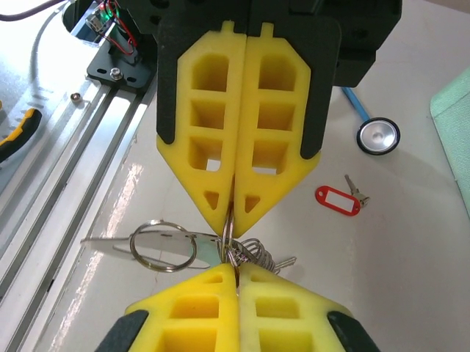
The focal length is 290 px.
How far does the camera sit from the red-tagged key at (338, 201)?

Roughly 30.4 centimetres

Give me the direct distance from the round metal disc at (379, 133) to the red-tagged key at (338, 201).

Roughly 10.0 centimetres

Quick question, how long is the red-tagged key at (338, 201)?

Roughly 5.0 centimetres

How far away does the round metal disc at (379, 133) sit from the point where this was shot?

Roughly 33.4 centimetres

